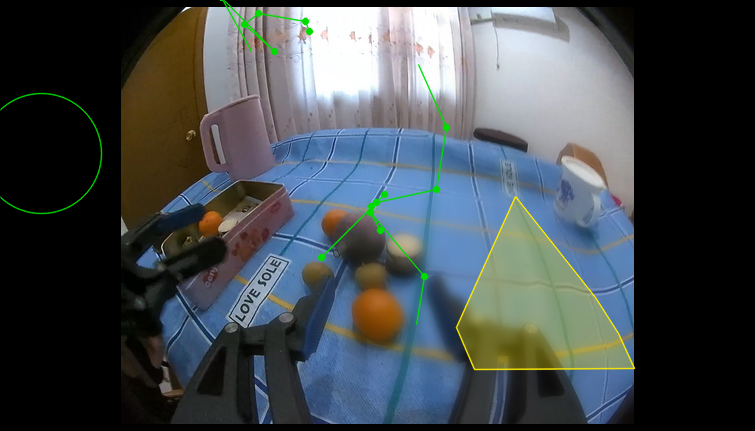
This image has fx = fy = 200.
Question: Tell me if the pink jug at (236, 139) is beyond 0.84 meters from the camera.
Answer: No.

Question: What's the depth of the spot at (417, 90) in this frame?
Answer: 1.335 meters.

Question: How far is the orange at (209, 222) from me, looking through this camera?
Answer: 0.219 meters.

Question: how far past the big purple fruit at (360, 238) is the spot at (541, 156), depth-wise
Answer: 1.378 meters.

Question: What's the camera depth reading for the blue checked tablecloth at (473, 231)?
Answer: 0.221 meters.

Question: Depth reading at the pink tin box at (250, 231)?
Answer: 0.198 meters.

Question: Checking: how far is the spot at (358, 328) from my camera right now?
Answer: 0.132 meters.

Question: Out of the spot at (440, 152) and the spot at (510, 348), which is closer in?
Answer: The spot at (510, 348).

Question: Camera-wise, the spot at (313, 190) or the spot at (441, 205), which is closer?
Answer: The spot at (441, 205).

